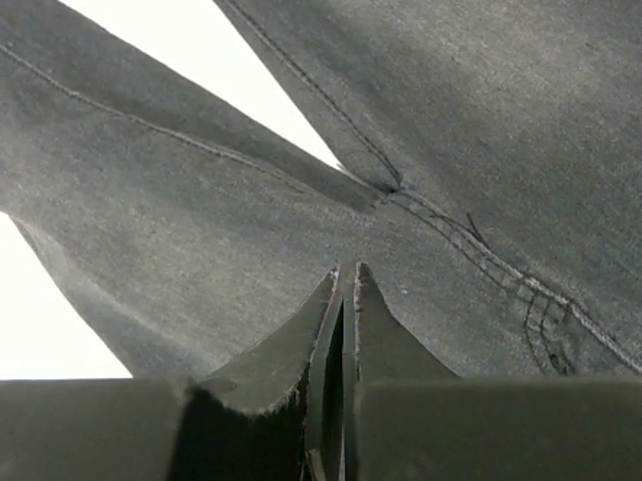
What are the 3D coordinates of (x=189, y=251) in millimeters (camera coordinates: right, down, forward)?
(-60, 5, 268)

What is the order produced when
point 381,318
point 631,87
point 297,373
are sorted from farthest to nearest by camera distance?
point 631,87
point 381,318
point 297,373

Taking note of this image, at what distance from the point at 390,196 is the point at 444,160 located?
30 mm

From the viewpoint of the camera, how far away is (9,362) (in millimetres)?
337

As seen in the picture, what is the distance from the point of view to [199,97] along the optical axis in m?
0.306

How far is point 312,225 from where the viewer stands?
24.2 cm

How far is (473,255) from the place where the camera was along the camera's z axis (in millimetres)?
223

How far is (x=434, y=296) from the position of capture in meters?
0.230

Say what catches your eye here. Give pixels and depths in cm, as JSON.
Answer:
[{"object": "cloth", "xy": [555, 41], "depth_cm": 23.4}]

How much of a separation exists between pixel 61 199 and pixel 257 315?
0.115 metres

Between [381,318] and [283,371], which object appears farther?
[381,318]

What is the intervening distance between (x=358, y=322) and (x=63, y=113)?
0.828 ft

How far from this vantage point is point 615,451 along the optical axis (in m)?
0.031

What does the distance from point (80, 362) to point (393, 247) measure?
0.189m

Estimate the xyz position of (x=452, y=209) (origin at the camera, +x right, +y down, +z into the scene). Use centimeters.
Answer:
(5.4, -1.3, 23.1)

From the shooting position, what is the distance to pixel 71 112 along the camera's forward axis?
0.299m

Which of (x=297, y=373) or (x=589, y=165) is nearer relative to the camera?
(x=297, y=373)

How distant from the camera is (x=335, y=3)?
27.4 cm
